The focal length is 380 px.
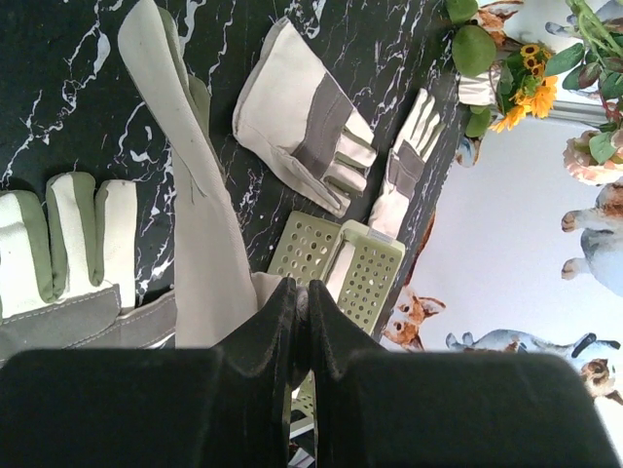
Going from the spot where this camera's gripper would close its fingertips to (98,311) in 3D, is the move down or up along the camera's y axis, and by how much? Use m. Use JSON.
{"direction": "down", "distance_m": 0.042}

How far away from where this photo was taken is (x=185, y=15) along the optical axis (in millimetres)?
296

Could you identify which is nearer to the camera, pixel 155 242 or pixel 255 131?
pixel 155 242

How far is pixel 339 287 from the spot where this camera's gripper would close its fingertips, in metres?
0.42

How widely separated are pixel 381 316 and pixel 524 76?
534 mm

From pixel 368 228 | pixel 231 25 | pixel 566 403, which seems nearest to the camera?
pixel 566 403

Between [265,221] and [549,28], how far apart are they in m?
0.58

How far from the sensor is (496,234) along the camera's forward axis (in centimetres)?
86.3

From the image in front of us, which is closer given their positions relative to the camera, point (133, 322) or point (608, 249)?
point (133, 322)

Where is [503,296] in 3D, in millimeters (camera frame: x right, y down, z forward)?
(440, 131, 834)

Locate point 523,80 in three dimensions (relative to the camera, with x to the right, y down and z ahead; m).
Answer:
(0.384, -0.275, 0.662)

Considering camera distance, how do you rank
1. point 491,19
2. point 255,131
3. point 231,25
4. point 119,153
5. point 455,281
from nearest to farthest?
point 119,153 → point 231,25 → point 255,131 → point 491,19 → point 455,281

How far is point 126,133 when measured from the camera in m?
0.29

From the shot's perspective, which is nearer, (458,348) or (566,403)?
(566,403)

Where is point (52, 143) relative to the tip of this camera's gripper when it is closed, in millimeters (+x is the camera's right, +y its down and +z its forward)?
(-171, -82, 107)

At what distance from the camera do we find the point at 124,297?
1.080 ft

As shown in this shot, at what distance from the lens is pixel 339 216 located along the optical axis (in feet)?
1.81

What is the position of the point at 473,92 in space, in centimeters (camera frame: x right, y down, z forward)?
(33.2, -28.5, 74.3)

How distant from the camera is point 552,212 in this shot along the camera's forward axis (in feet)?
2.66

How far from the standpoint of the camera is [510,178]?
2.848ft

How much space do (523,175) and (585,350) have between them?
38.2 cm

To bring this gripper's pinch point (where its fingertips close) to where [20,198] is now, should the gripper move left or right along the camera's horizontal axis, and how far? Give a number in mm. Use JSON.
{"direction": "left", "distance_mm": 185}

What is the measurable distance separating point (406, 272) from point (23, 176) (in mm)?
759

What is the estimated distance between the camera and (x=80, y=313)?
0.30 metres

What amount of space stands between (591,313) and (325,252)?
0.64 meters

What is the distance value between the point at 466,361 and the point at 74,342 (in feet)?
1.12

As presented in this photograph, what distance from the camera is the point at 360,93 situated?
20.00 inches
